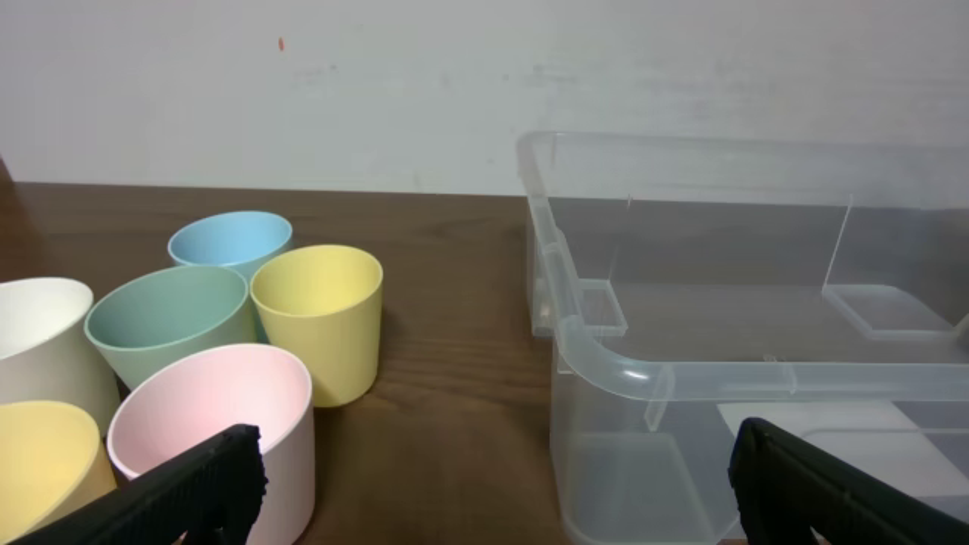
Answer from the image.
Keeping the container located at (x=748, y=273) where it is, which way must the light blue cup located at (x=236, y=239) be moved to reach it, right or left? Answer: right
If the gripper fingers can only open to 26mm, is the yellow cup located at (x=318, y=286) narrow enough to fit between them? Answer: no
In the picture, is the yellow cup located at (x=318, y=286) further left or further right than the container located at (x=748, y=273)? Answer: left
